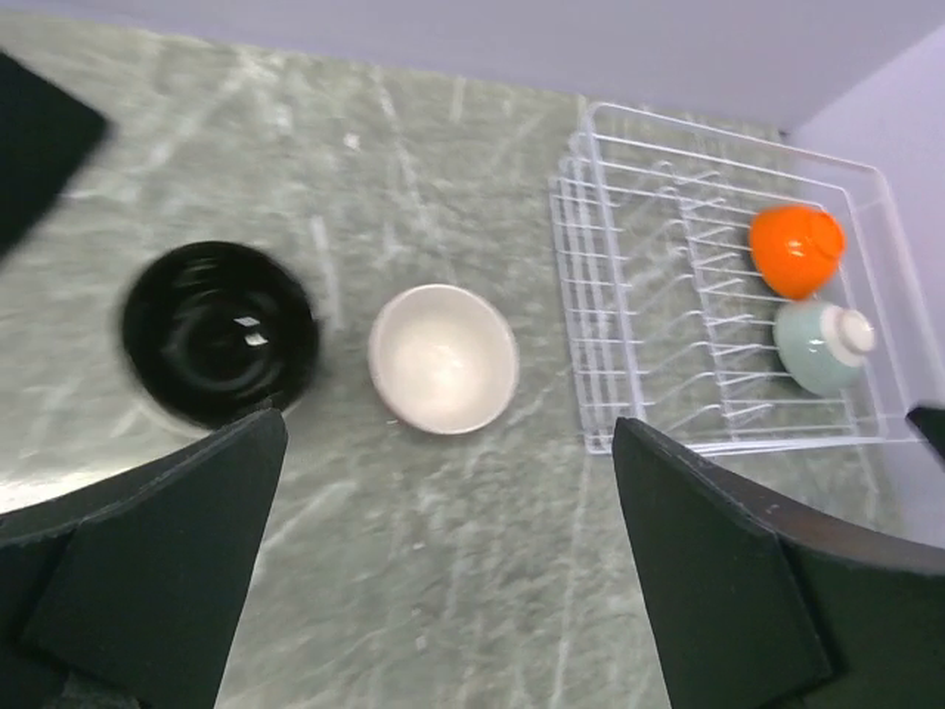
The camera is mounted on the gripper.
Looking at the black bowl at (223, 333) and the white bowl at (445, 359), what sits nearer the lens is the black bowl.
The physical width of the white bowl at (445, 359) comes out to 12 centimeters.
